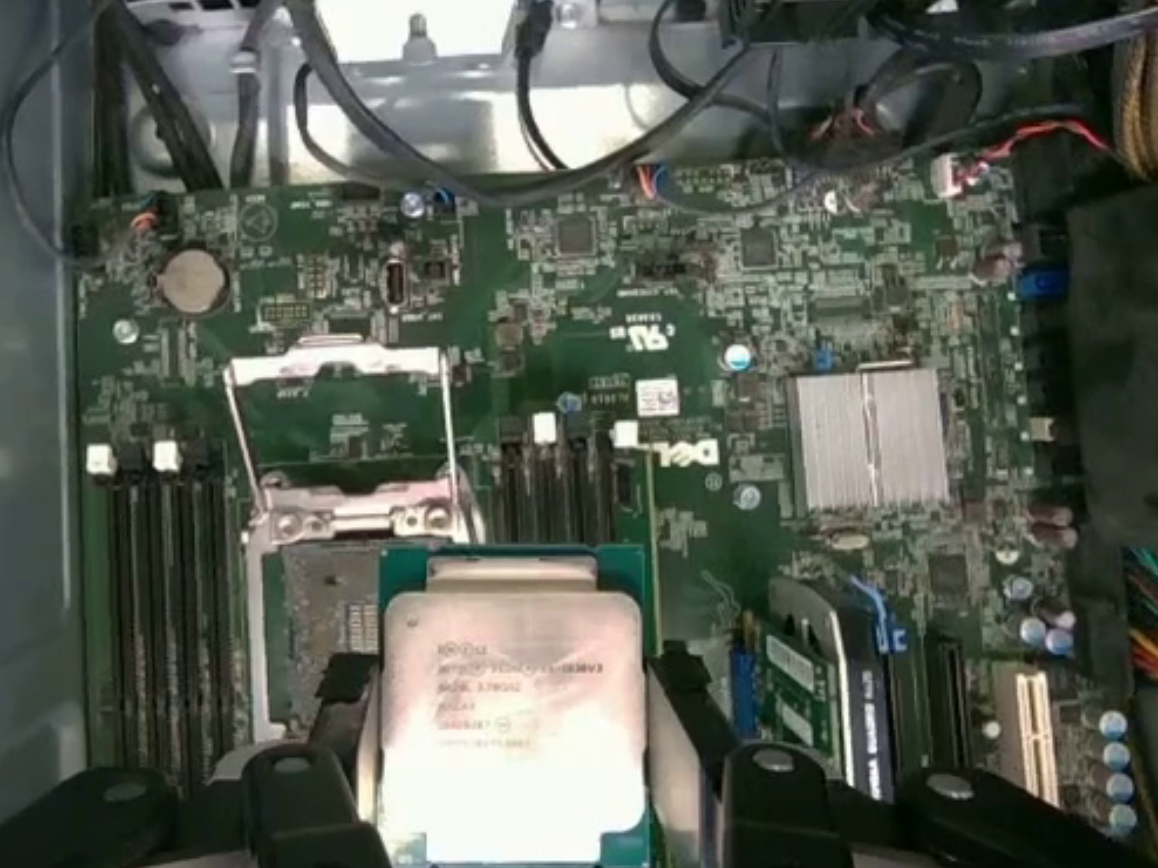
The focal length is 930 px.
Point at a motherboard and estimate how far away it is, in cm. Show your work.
Location: (763, 385)
Endpoints: (85, 496), (1053, 496)
Size in the image = 1053 - 85 = 968 px
Physical size ~ 30.6 cm
Distance = focal length * physical size / size in the image = 930 * 30.6 / 968 = 29.4 cm
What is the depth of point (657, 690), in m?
0.142
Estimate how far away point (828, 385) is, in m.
0.286
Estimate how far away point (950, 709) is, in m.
0.279
